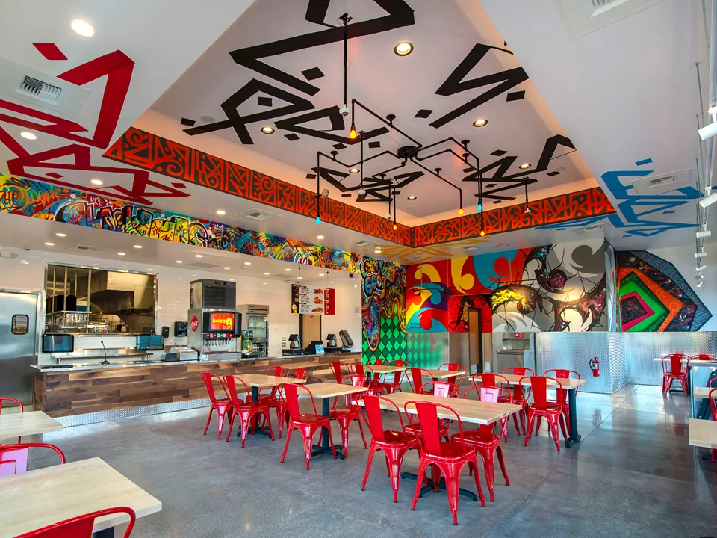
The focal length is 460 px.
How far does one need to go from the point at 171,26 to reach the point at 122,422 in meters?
6.09

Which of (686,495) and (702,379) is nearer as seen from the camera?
(686,495)

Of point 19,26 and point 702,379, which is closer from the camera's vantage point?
point 19,26

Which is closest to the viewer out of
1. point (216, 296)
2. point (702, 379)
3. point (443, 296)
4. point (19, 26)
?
point (19, 26)

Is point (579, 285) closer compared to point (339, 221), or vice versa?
point (339, 221)

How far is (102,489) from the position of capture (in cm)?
209

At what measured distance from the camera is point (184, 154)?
5895 millimetres

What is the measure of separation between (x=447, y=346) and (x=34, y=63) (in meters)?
11.1

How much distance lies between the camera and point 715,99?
2.88m

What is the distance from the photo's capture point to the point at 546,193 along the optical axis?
8.78m

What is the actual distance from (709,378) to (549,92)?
17.6 feet

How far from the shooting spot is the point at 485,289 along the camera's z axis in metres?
11.7

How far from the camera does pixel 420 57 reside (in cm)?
451

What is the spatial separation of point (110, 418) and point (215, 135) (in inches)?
184

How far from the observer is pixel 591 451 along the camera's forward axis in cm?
540

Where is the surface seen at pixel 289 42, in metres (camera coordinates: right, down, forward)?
(-0.64, -2.10, 4.19)

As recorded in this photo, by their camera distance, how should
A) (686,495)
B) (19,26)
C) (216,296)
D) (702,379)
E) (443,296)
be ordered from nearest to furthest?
(19,26), (686,495), (702,379), (216,296), (443,296)

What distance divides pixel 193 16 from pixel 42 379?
6.04 metres

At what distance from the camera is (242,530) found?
3256 mm

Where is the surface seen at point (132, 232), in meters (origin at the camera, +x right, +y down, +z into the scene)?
(-3.45, -0.55, 6.82)

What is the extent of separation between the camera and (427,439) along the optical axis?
11.9 ft

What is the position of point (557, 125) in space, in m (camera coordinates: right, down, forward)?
(2.57, -1.85, 5.99)

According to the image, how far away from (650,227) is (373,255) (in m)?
5.92
